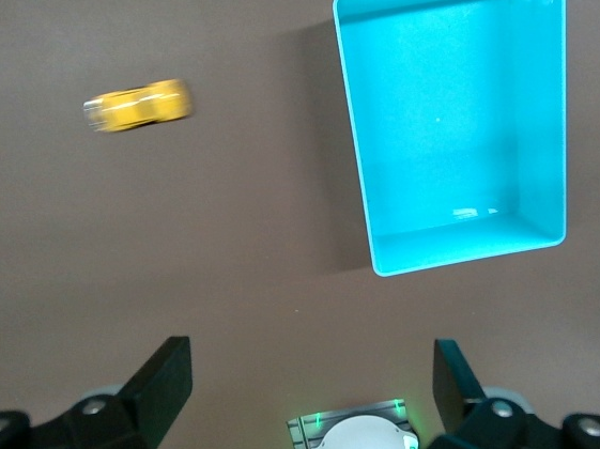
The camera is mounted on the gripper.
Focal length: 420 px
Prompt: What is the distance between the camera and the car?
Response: 20.4 inches

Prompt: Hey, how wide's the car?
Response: 1.8 inches

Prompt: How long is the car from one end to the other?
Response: 5.4 inches

